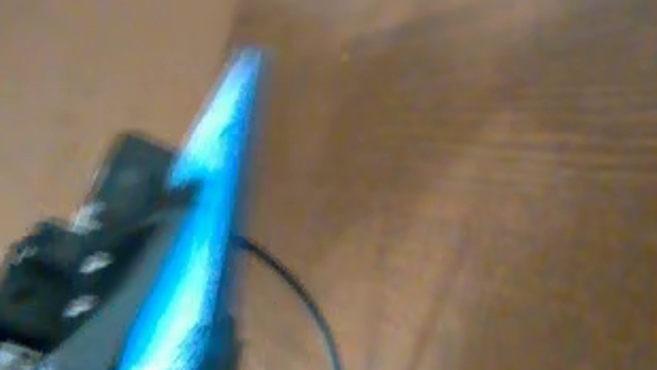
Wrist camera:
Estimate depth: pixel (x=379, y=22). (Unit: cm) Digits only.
49.3
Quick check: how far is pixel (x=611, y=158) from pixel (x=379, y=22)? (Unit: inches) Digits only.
10.1
